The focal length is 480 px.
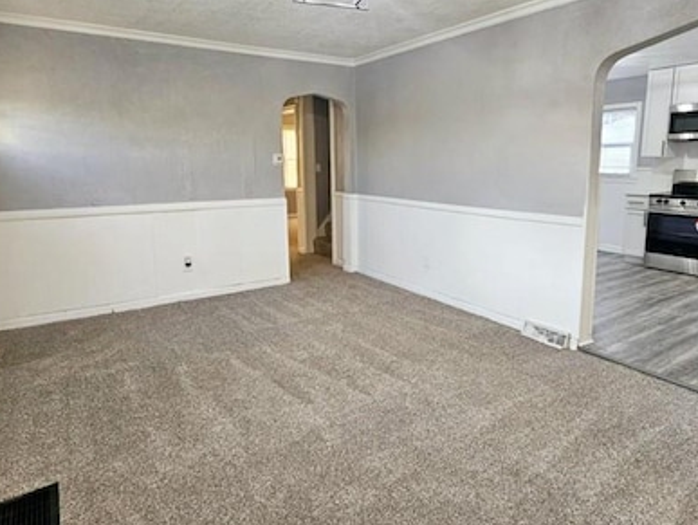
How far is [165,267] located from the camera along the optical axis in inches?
189

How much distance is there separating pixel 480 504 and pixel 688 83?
18.9 feet

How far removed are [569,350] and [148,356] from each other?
3.04 metres

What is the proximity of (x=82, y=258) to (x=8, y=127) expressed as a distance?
1204 mm

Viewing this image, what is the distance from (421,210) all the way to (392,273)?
2.93 feet

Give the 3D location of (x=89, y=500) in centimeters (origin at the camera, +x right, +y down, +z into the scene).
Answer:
(-107, 98, 217)

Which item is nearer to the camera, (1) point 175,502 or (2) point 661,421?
(1) point 175,502

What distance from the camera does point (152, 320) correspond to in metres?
4.36

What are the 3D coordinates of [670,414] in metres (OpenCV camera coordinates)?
(1.79, 0.83, 2.59)

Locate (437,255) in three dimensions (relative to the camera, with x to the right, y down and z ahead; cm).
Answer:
(89, -9, 467)

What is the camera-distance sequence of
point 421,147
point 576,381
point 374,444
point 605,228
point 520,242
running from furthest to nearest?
point 605,228
point 421,147
point 520,242
point 576,381
point 374,444

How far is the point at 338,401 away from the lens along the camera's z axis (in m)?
2.87

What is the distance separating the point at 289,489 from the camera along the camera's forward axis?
217 cm

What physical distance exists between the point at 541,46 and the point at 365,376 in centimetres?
270

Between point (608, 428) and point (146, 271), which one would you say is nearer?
point (608, 428)

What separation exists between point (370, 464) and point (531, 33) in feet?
10.4

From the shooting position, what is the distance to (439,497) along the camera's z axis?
6.80 ft

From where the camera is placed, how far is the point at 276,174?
5.18 m

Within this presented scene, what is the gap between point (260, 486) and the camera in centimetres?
220

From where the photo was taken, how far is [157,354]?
362 centimetres

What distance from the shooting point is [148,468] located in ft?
7.72

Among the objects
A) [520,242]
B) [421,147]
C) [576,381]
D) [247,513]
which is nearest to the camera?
[247,513]

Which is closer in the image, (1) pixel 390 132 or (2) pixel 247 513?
(2) pixel 247 513
